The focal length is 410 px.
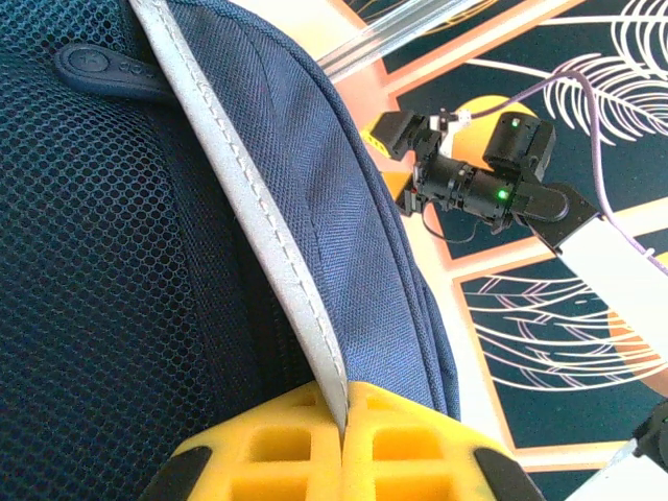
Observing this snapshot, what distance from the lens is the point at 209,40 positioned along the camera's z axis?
0.359 ft

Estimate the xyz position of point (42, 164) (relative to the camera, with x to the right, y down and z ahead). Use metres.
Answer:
(-0.067, -0.020, 0.094)

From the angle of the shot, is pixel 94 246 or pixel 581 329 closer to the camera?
pixel 94 246

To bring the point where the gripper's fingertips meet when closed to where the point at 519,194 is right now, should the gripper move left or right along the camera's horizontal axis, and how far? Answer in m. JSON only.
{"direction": "right", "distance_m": 0.211}

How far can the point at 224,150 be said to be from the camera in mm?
86

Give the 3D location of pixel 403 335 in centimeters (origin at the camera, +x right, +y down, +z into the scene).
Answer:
(2.2, 2.5, 12.7)

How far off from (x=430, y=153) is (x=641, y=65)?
13.93 inches

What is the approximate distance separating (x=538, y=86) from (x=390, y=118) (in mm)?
291

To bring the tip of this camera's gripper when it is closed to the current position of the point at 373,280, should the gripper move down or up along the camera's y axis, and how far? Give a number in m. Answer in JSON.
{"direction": "up", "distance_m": 0.026}

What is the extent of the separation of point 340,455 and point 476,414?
2.525ft

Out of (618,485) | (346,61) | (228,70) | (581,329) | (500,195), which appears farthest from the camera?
(346,61)

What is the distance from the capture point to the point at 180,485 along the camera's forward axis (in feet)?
0.18

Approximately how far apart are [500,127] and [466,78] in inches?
9.27

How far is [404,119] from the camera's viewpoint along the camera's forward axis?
502 millimetres

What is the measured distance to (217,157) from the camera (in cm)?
8.5

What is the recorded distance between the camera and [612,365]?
2.106 ft

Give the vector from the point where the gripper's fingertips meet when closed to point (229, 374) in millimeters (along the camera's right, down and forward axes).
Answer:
(-26, -5, 7)

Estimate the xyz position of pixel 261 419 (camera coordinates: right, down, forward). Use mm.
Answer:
(-12, 29, 73)

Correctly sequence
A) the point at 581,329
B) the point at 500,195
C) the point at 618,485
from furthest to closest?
the point at 581,329, the point at 500,195, the point at 618,485

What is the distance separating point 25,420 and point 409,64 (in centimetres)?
76.3

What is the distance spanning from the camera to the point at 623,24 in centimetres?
58.2

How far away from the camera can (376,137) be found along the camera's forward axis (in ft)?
1.64

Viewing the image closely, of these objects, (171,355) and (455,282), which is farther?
(455,282)

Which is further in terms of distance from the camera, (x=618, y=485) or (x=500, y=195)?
(x=500, y=195)

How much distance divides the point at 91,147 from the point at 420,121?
1.502 ft

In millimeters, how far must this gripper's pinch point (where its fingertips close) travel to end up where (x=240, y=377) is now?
25

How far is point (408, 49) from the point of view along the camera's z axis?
0.72m
